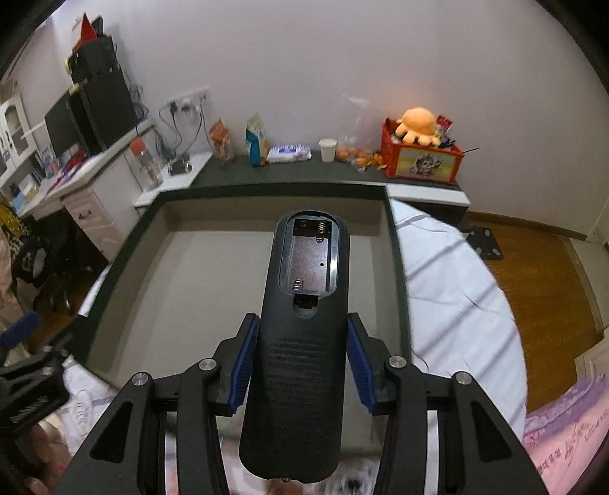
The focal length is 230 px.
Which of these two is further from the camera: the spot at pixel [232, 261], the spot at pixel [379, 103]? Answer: In terms of distance to the camera, between the spot at pixel [232, 261] and the spot at pixel [379, 103] the larger belongs to the spot at pixel [379, 103].
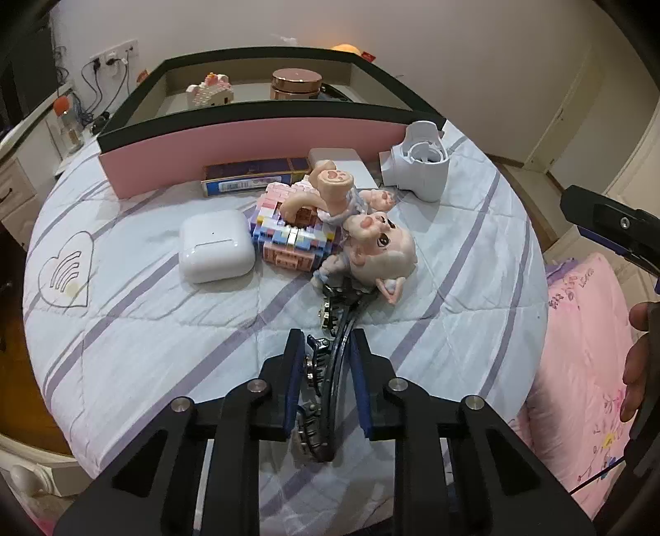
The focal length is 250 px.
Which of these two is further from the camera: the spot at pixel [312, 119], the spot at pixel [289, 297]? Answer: In terms of distance to the camera, between the spot at pixel [312, 119] and the spot at pixel [289, 297] the larger belongs to the spot at pixel [312, 119].
